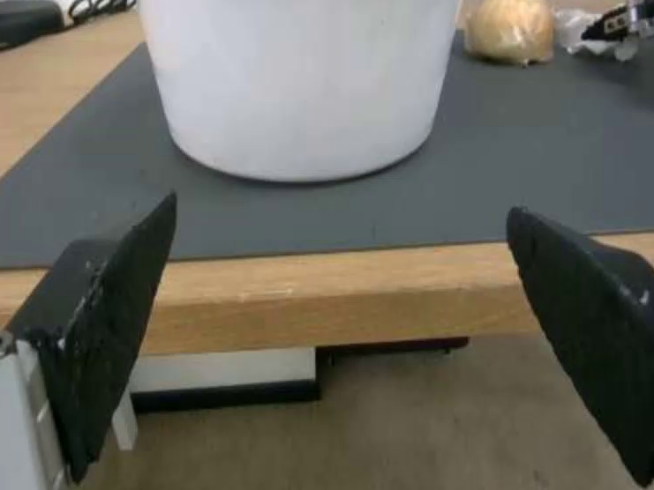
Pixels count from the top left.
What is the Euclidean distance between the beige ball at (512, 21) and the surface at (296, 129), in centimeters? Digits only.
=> 28.6
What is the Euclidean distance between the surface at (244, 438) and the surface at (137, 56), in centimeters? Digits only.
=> 76.9
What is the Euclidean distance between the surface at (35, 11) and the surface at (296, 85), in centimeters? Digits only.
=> 52.6
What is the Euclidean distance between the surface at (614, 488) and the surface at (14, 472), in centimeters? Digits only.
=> 119.2
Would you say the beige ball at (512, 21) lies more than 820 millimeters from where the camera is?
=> no
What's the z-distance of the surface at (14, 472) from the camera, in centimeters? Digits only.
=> 5.9
